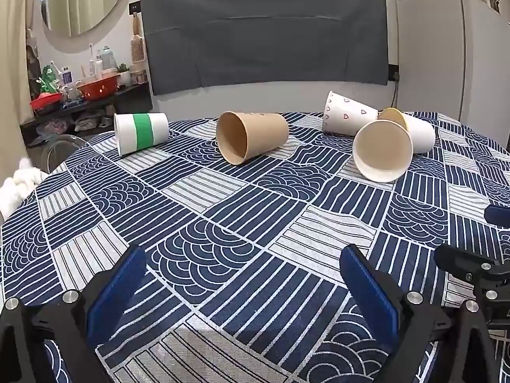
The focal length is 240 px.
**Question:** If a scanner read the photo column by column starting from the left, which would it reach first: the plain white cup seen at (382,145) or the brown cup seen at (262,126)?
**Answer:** The brown cup

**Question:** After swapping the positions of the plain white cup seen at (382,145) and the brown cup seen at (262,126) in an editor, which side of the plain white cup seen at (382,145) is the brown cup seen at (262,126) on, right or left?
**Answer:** Right

